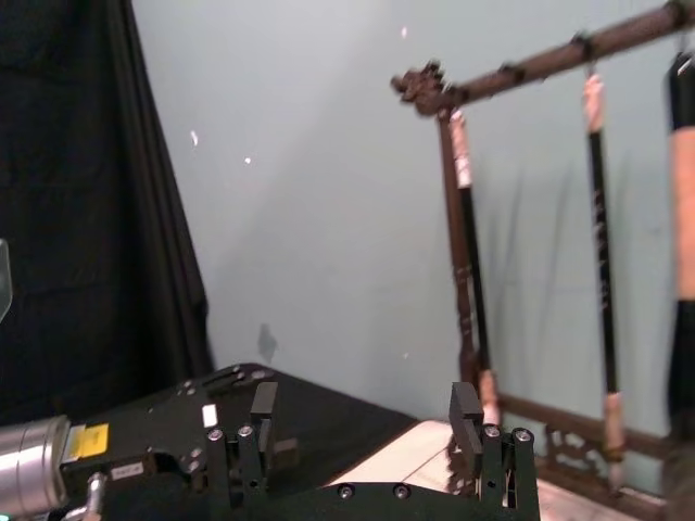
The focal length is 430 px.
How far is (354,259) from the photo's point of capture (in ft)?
1.880

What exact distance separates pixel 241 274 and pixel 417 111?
541 mm

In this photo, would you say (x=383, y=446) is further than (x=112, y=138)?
No

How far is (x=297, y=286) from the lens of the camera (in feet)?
2.223

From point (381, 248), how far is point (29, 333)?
65.9cm

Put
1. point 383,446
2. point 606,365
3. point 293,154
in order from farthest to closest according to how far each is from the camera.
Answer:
point 293,154 > point 383,446 > point 606,365

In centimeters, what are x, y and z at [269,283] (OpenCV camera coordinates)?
(-12.9, 4.0, 73.1)

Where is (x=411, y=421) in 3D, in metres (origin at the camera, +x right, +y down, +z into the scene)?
(0.080, 0.195, 0.516)

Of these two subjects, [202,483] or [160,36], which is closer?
[202,483]

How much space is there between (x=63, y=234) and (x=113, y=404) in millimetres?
344

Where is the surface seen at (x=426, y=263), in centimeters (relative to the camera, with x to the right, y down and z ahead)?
(9.2, 0.3, 48.8)

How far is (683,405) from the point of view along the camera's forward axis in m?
0.215

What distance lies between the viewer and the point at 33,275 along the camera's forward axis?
758mm

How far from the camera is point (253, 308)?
78.7cm

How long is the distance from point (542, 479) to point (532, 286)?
167mm

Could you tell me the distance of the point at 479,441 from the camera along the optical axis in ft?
0.449

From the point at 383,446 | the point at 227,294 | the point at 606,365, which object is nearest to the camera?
the point at 606,365

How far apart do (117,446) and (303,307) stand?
0.407 meters

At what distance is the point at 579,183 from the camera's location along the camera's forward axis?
354 mm

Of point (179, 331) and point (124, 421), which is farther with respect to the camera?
point (179, 331)

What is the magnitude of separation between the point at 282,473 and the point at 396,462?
12.2 centimetres

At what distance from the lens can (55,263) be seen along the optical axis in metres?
0.785

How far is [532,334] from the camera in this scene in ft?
1.337
